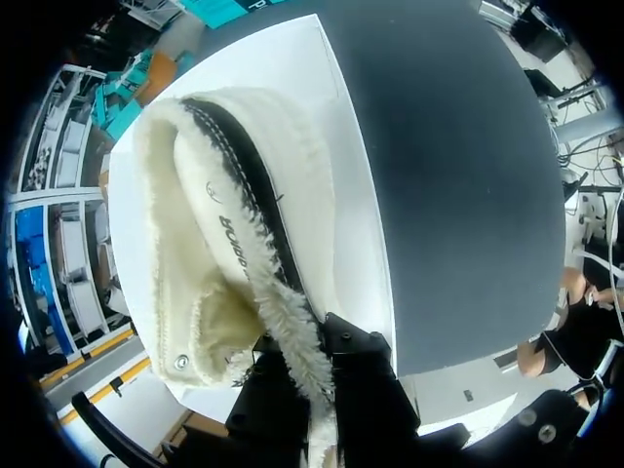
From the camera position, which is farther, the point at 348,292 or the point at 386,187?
the point at 348,292

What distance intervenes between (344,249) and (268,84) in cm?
26.4

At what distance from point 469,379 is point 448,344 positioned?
1.877 ft

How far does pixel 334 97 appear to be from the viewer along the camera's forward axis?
21.7cm

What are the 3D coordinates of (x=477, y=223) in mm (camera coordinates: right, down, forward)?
(196, -24, 209)

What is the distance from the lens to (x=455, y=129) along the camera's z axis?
0.196m

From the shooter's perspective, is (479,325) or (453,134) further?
(479,325)

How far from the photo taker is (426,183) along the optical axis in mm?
215

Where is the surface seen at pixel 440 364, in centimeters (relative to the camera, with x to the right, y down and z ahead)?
(18.2, 18.9, 24.2)

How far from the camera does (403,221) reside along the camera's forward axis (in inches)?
8.94

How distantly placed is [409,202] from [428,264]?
0.260ft

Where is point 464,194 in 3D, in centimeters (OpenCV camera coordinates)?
(17.6, -6.0, 20.7)

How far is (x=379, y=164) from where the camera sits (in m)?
0.222

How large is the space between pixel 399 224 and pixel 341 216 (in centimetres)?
6.8

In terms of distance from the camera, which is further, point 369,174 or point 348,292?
point 348,292

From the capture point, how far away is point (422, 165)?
213 millimetres

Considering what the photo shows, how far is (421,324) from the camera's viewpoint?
23.9 centimetres

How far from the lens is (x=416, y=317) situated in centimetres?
23.9

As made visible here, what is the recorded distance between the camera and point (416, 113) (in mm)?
203

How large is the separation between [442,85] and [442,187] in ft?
0.515

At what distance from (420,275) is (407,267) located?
0.070ft
